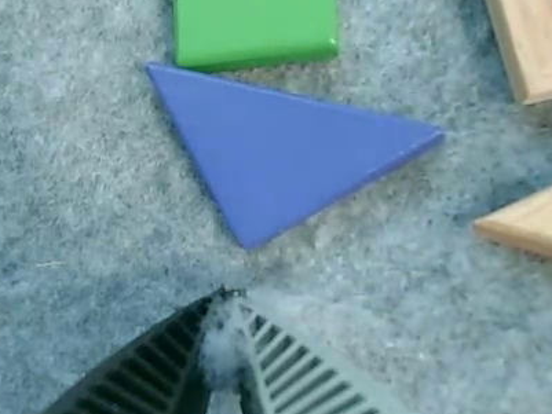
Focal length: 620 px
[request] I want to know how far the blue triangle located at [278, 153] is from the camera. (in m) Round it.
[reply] 0.13 meters
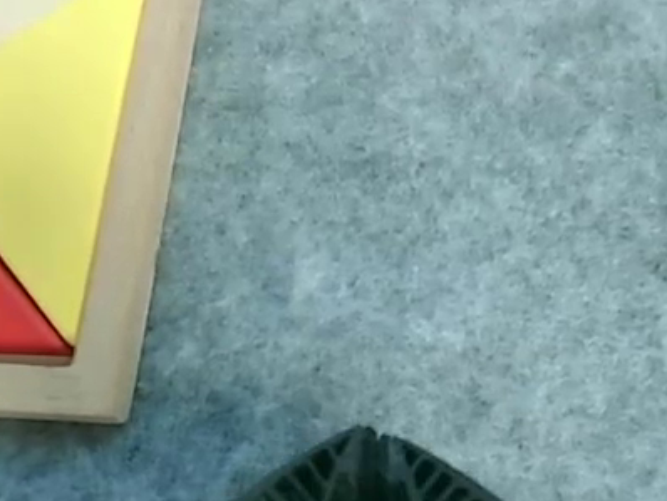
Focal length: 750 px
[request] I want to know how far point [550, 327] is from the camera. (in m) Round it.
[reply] 0.15 meters
